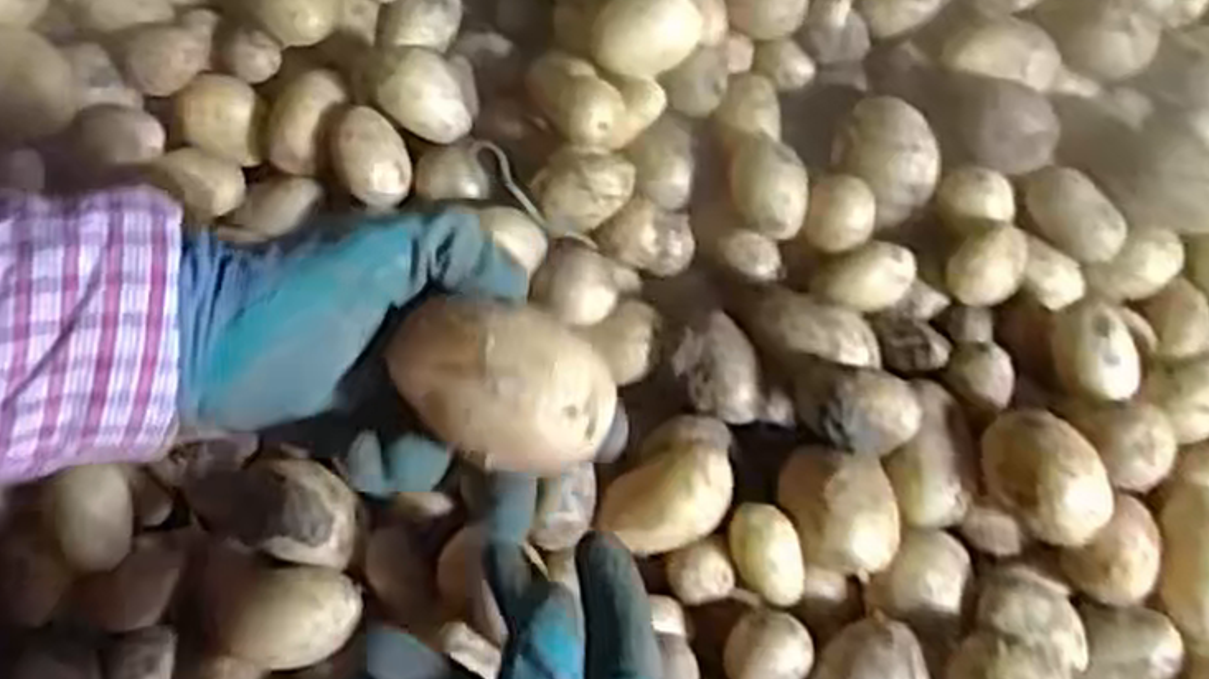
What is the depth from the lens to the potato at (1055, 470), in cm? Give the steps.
Edges: (992, 422), (1103, 529)
Actual size across the view ≈ 6.4 cm
Size in the image = √((1103 − 992)² + (529 − 422)²) = 154 px
Focal length ≈ 1240 px
Distance = focal length × actual size / size in the image = 1240 × 6.4 / 154 = 51.5 cm
